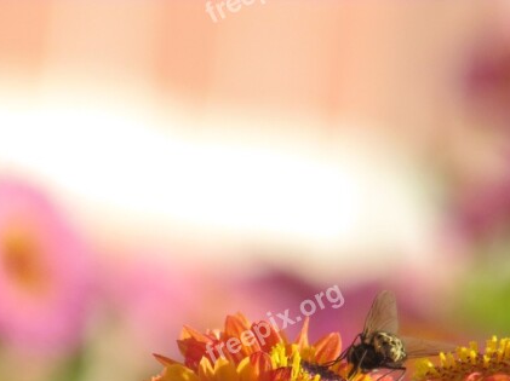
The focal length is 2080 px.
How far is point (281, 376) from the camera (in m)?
0.275
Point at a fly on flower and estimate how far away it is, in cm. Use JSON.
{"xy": [387, 340], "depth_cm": 31.3}
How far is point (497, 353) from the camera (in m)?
0.287
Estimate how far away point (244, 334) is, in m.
0.285
